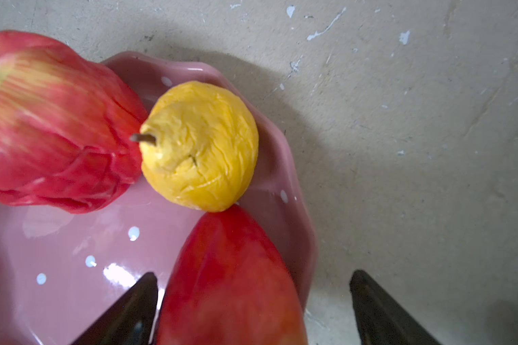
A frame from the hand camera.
find the forward offset of the red apple from the fingertips along the gripper's pointing direction
In centimetres, please. -> 0.7 centimetres
What is the depth gap between the gripper fingertips and the yellow pear, along the approach direction only? In centimetres, please. -> 1.2 centimetres
Relative to the gripper, how far over to the left or right is the red apple? In centimetres, please. -> left by 7.1 centimetres
sideways offset the yellow pear vs gripper
In centimetres, please. -> left by 1.8 centimetres
Per the end effector's camera, does it need to go up or down to point at the yellow pear? -> up
Q: Based on the wrist camera image, which vertical direction must the end effector shift to point directly at the red apple? -> up
Distance, please: fingertips to the red strawberry. In centimetres, please. -> 1.8 centimetres
